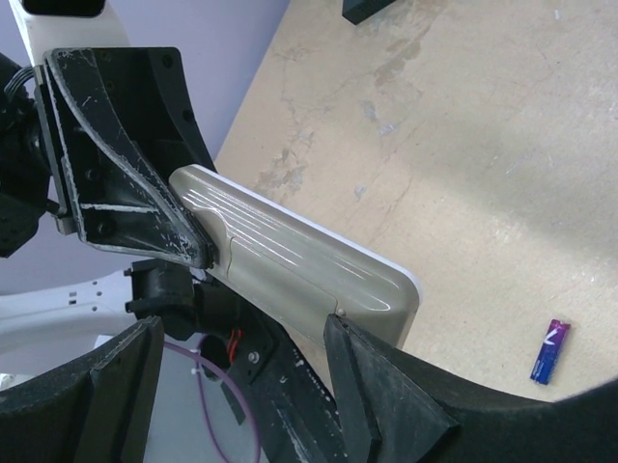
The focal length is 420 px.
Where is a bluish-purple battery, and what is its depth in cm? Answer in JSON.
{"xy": [559, 328], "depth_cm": 26.9}
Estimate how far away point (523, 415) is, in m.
0.04
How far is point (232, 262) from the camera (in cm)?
18.4
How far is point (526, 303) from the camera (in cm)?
29.5
